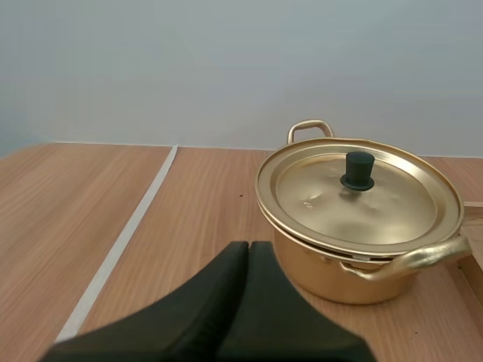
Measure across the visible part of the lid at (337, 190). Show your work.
Physical size ~ 16.5 cm
Endpoints: (263, 164), (456, 232)
Apparent size = sqrt((456 - 263)**2 + (232 - 164)**2) = 205 px
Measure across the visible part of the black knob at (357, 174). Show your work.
Physical size ~ 3.1 cm
Endpoints: (357, 190), (358, 152)
Apparent size = sqrt((358 - 357)**2 + (190 - 152)**2) = 38 px
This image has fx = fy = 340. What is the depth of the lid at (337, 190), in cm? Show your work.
Depth = focal length * physical size / apparent size = 340 * 16.5 / 205 = 27.4 cm
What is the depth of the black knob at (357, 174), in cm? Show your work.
Depth = focal length * physical size / apparent size = 340 * 3.1 / 38 = 27.7 cm
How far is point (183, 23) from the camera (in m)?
0.412
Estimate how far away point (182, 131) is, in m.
0.488
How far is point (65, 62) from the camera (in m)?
0.437
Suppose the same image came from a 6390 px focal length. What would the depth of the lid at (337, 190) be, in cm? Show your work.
Depth = focal length * physical size / apparent size = 6390 * 16.5 / 205 = 514.3 cm
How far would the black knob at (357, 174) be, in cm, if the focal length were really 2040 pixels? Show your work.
Depth = focal length * physical size / apparent size = 2040 * 3.1 / 38 = 166.4 cm
